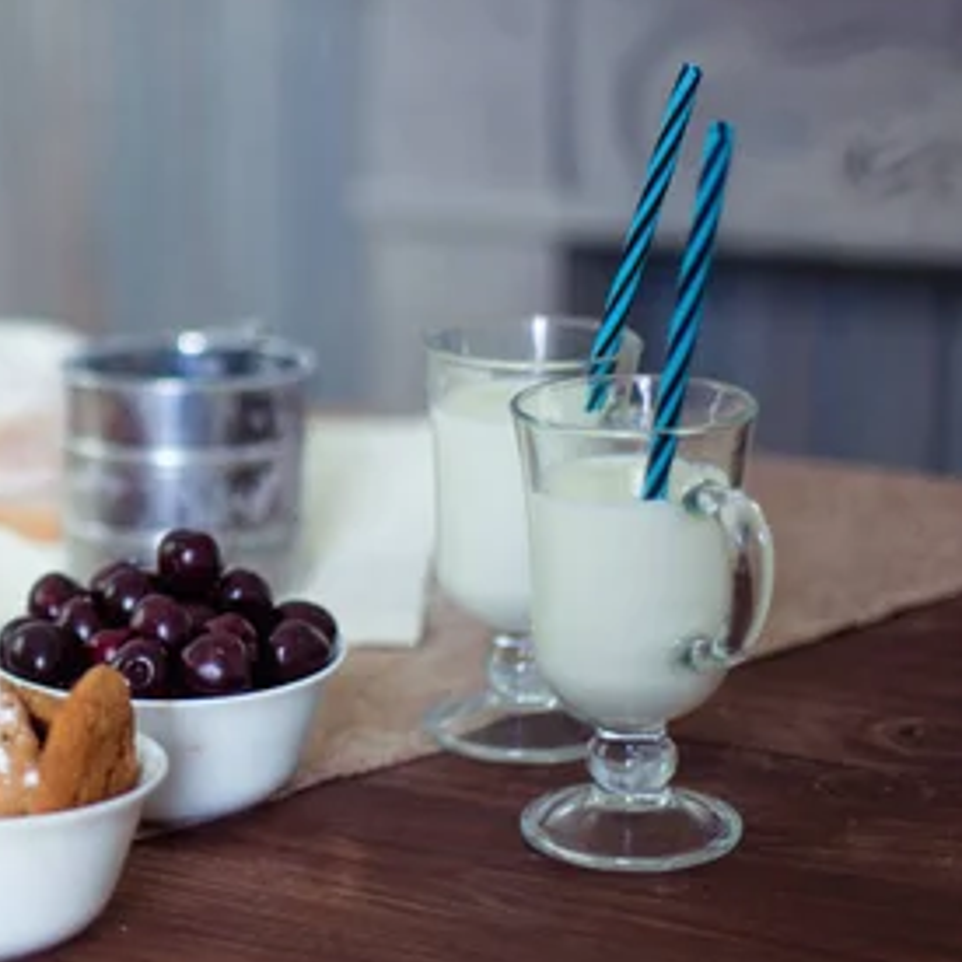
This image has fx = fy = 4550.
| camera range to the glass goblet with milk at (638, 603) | 142 cm |
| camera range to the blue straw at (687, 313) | 142 cm |
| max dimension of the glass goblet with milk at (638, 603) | 15 cm |
